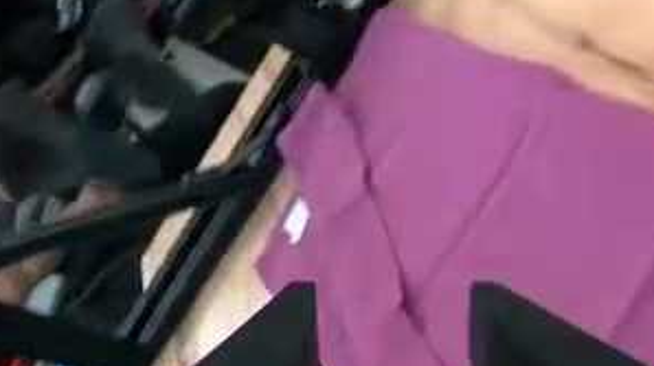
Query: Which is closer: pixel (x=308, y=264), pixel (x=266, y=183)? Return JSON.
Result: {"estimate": "pixel (x=308, y=264)"}
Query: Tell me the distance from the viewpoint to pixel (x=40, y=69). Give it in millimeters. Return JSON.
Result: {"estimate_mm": 348}
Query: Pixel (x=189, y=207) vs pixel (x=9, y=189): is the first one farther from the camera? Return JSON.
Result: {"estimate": true}
